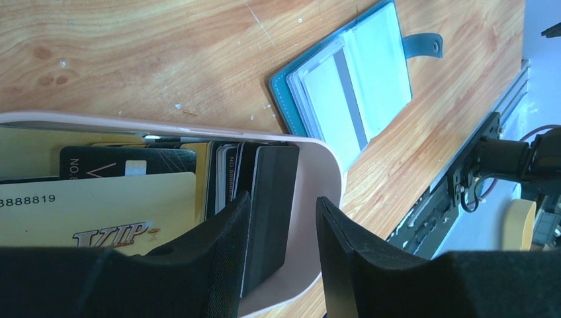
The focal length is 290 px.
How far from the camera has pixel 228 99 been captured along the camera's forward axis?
172 millimetres

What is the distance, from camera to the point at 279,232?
0.184 m

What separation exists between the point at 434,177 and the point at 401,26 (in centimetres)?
21.2

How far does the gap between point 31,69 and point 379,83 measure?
232 millimetres

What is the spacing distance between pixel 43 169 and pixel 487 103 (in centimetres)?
58.0

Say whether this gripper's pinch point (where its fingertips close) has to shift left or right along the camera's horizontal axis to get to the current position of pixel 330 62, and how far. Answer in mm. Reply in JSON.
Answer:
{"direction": "right", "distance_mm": 32}

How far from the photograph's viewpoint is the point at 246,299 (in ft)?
0.535

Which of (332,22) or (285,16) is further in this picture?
(332,22)

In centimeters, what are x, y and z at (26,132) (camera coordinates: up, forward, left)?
(1.1, 10.7, 9.9)

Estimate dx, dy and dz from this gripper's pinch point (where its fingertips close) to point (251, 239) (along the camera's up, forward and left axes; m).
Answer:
(-0.025, 0.013, 0.018)

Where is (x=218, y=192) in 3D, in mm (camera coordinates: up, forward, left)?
(-16, 149, 35)

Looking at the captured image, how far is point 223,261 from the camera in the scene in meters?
0.082

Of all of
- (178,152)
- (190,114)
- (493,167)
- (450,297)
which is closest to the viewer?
(450,297)

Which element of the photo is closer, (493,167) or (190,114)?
(190,114)

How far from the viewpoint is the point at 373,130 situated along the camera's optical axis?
25.6cm

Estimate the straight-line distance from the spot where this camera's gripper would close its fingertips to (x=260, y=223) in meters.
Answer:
0.028

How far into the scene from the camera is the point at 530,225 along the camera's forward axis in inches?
27.34

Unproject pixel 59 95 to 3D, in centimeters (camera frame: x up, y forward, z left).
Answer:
(2.9, 12.1, 9.7)

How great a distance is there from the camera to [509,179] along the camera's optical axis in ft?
1.405

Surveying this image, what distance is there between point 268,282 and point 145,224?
0.088 meters

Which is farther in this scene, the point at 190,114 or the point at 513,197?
the point at 513,197

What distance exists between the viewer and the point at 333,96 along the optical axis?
21.0 centimetres

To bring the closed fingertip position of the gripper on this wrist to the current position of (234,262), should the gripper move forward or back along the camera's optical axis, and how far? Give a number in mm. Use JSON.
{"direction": "back", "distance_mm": 53}

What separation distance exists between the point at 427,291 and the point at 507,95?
26.43 inches

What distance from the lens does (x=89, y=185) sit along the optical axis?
11.1 centimetres

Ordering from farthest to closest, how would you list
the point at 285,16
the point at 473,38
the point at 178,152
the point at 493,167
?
the point at 493,167, the point at 473,38, the point at 285,16, the point at 178,152

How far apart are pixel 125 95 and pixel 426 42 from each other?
0.245m
